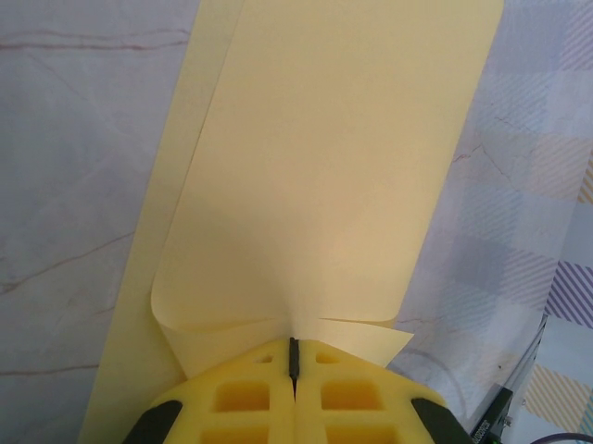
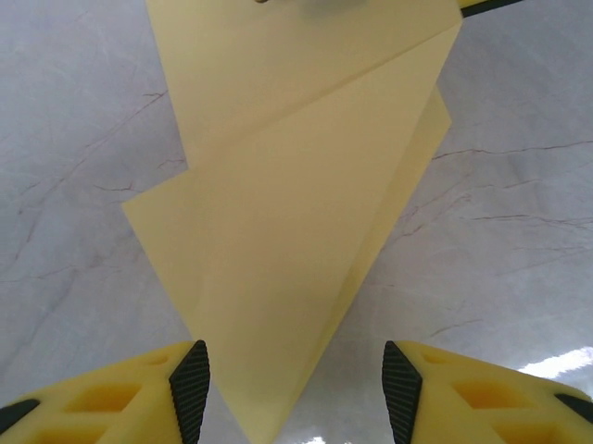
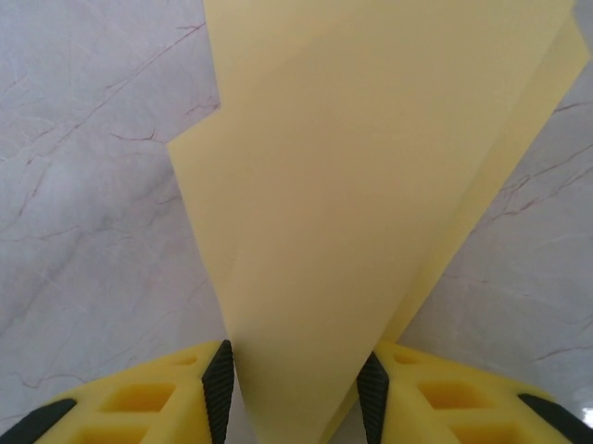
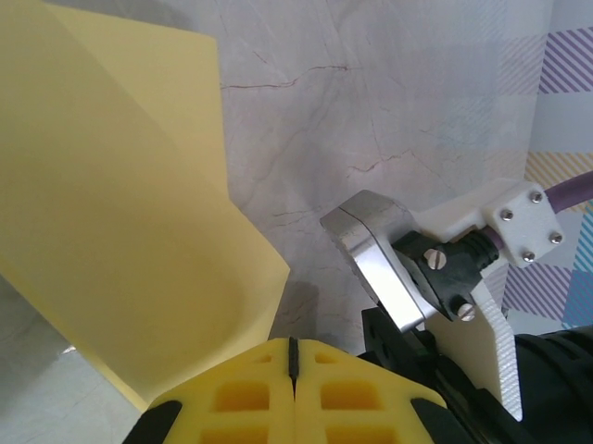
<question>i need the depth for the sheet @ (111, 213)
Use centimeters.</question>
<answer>8.8cm.</answer>
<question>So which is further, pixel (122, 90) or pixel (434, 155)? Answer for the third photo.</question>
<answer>Pixel (122, 90).</answer>
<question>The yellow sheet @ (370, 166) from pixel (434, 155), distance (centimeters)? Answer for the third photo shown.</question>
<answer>1.5cm.</answer>
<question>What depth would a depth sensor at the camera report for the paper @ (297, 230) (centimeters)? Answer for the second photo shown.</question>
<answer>13.3cm.</answer>
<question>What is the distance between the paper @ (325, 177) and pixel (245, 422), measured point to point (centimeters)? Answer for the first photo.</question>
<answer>5.4cm.</answer>
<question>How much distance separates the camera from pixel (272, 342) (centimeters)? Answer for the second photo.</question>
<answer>13.0cm.</answer>
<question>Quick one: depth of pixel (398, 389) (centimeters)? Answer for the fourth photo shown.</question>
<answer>6.5cm.</answer>
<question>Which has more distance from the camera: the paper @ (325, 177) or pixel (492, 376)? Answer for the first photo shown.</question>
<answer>Pixel (492, 376).</answer>
